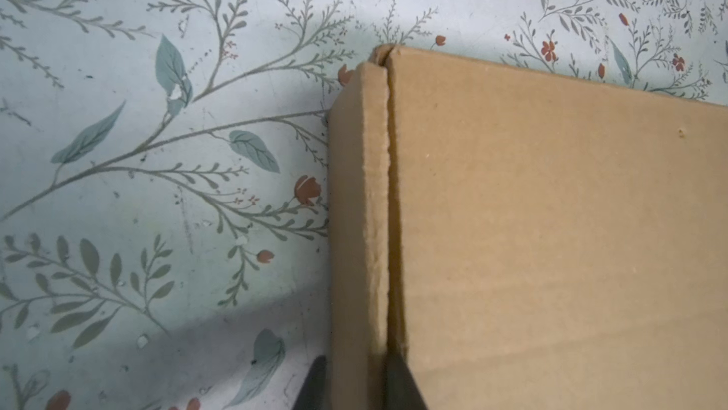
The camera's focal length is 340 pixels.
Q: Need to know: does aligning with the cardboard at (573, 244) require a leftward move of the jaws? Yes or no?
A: No
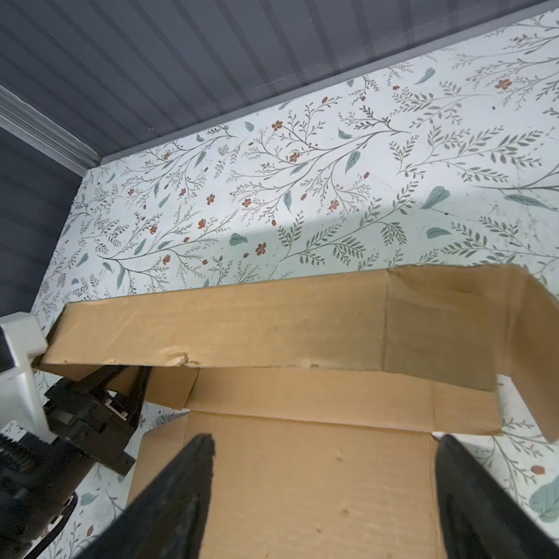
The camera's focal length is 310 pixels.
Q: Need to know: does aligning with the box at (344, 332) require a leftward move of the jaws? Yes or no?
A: No
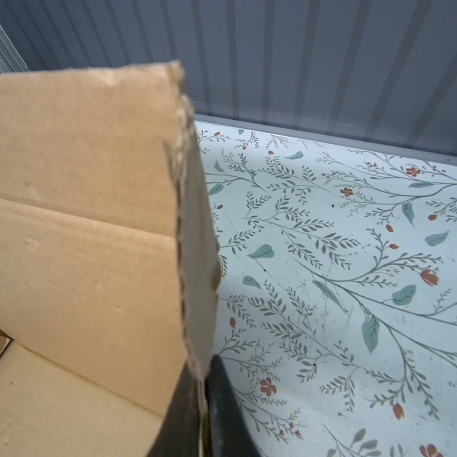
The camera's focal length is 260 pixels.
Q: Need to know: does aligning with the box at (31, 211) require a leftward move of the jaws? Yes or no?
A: Yes
